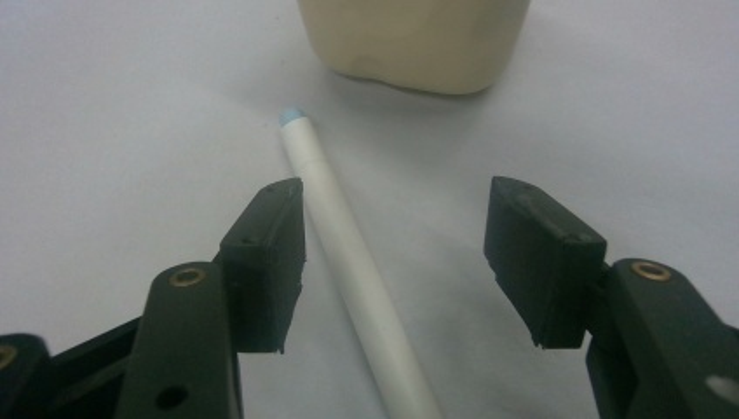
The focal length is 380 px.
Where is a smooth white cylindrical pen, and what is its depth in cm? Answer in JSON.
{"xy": [408, 398], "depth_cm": 9.9}
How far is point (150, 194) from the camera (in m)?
0.144
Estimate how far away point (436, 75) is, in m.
0.137
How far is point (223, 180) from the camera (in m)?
0.144
